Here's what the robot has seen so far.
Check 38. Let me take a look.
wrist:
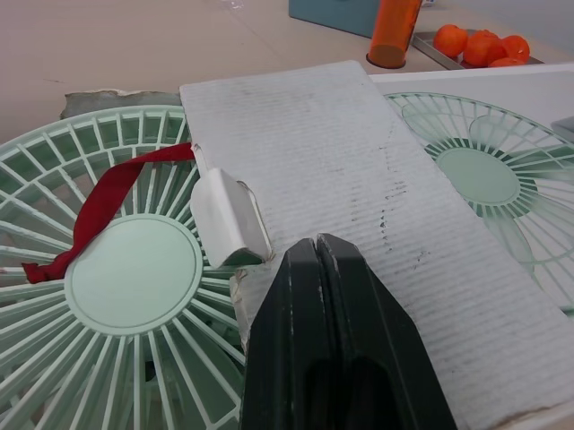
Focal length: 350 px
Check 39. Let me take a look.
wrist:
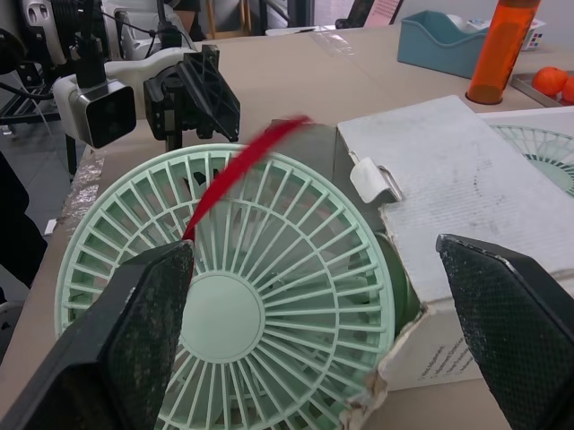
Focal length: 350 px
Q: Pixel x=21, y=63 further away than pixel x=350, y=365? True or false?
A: true
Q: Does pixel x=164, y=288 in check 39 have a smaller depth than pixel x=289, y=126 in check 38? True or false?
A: true
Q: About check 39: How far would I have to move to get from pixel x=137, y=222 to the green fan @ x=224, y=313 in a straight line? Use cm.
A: 5.0
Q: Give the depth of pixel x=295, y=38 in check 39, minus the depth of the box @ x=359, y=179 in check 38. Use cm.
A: 55.6
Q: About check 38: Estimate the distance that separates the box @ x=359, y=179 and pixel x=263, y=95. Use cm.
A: 5.5
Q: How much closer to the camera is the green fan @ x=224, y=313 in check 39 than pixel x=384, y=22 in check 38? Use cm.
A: 23.7
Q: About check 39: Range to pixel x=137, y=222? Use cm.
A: 13.9
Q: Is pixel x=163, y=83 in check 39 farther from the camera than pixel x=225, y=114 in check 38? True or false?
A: true
